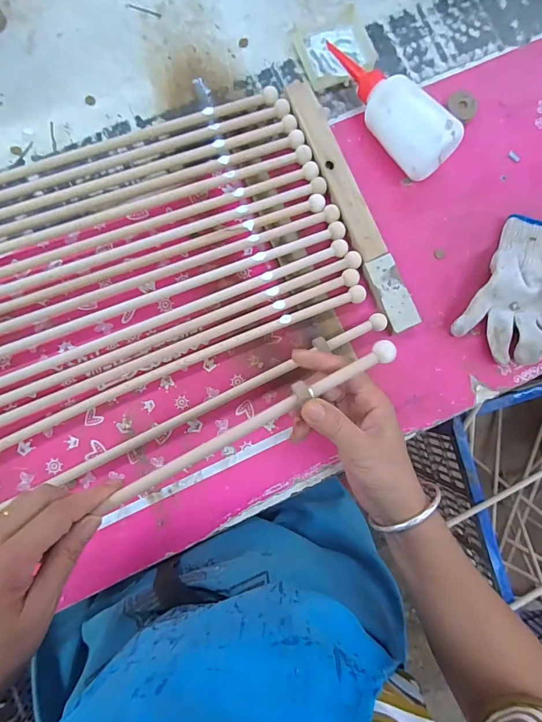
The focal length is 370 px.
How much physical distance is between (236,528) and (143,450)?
0.405ft

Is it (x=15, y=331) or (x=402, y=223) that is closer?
(x=15, y=331)

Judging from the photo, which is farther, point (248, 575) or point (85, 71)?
point (85, 71)

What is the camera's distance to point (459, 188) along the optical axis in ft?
1.381

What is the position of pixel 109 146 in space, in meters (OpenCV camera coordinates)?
(-0.176, -0.234, 0.402)

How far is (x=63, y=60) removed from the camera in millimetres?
405

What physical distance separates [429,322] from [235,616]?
0.329m

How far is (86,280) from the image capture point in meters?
0.387

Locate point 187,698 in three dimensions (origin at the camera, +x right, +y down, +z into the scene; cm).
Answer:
(-4.3, 17.3, 18.9)

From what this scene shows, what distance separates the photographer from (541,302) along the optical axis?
397mm

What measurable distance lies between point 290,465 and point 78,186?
373 mm

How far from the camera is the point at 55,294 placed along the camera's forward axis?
0.384 metres

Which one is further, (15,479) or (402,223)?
(402,223)

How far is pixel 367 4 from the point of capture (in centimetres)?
43.0

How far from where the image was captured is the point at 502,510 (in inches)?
38.09

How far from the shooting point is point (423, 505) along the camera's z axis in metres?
0.298

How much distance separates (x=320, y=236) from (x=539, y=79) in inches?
13.10

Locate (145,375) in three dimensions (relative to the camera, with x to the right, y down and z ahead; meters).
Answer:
(-0.127, 0.015, 0.375)

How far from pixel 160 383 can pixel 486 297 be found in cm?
34.9

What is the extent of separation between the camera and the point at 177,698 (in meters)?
0.188

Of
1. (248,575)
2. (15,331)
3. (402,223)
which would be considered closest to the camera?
(248,575)

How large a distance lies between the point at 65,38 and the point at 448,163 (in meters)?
0.451

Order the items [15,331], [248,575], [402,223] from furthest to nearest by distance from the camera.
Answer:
[402,223] > [15,331] > [248,575]
